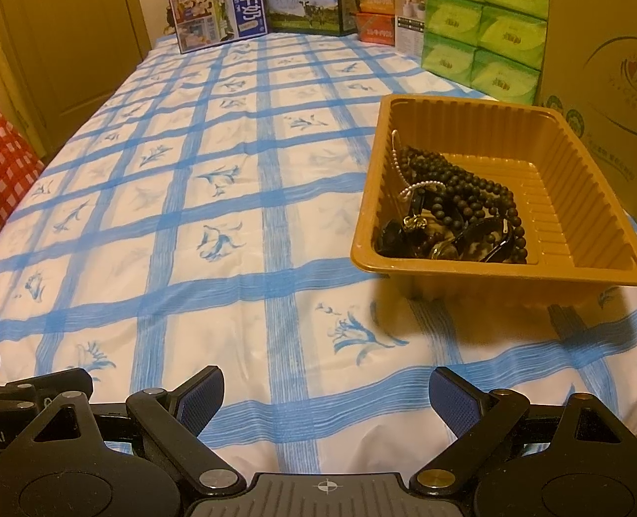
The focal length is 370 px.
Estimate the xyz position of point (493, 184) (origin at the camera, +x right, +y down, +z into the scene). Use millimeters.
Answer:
(175, -77, 338)

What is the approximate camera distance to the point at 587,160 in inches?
10.74

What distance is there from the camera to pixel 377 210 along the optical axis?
0.26m

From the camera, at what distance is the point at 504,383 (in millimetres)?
211

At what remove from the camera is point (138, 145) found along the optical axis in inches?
20.61

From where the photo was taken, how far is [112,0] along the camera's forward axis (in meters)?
1.39

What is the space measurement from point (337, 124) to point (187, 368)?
1.221 feet

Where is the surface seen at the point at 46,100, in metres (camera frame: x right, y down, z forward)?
(-1.642, -0.986, 1.649)

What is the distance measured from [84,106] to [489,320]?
2354 mm

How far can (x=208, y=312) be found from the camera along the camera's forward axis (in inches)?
11.08

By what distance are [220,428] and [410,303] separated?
160 mm

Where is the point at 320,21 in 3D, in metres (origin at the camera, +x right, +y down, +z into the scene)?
(0.003, -0.672, 0.896)

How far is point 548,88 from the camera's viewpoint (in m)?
0.42

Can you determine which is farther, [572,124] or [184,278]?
[572,124]

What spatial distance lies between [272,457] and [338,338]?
0.10 meters

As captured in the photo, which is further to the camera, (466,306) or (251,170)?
(251,170)

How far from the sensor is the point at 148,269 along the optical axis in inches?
12.72

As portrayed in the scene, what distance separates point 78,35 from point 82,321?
82.43 inches

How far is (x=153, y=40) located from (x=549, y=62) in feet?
6.44

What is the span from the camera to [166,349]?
10.25 inches

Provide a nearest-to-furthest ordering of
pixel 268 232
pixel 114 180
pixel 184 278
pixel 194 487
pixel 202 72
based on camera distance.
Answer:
pixel 194 487 < pixel 184 278 < pixel 268 232 < pixel 114 180 < pixel 202 72

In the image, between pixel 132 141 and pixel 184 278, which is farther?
pixel 132 141

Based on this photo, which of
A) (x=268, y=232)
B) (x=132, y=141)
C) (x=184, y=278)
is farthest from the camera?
(x=132, y=141)
